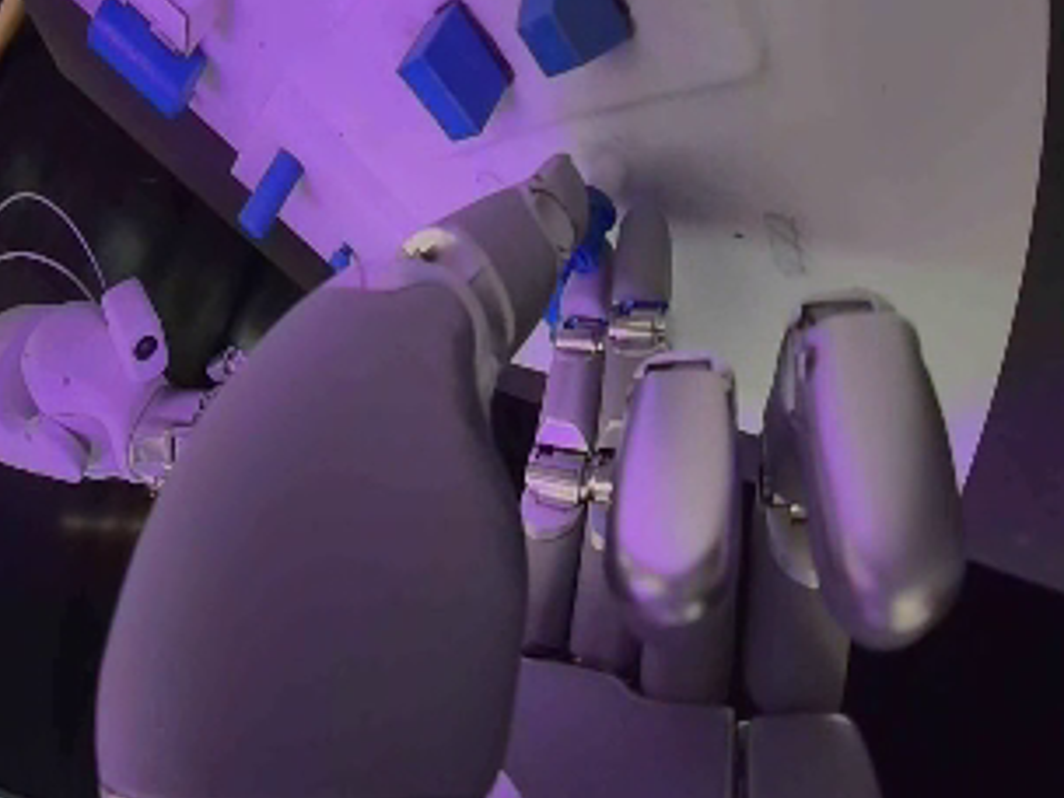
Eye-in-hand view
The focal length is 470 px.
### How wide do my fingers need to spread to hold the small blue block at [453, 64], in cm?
2.1 centimeters.

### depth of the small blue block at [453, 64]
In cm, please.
9.9 centimeters.

